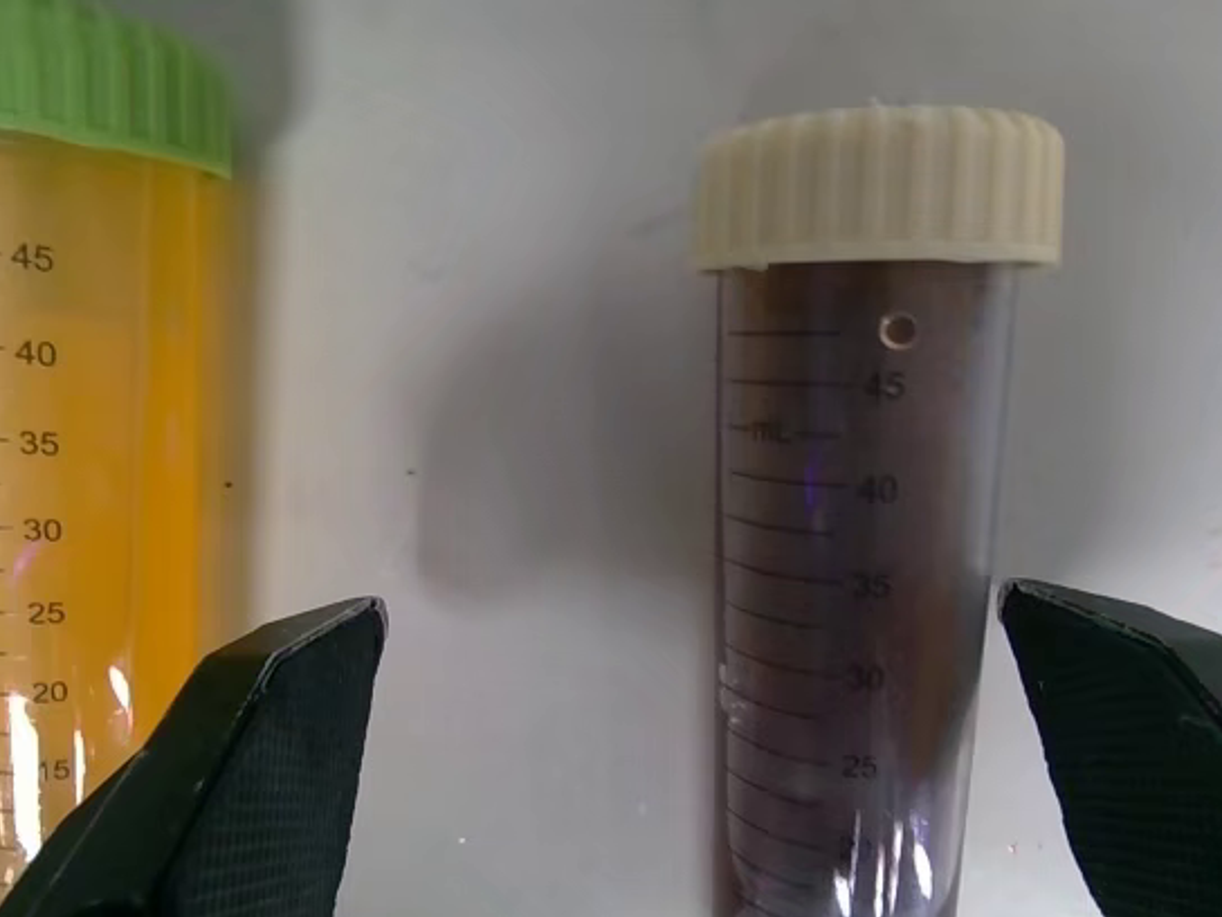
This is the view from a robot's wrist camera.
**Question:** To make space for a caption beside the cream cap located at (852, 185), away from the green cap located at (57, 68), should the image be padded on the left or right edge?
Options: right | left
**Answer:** right

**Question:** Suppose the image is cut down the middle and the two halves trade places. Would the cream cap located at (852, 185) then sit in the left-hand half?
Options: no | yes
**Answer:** yes

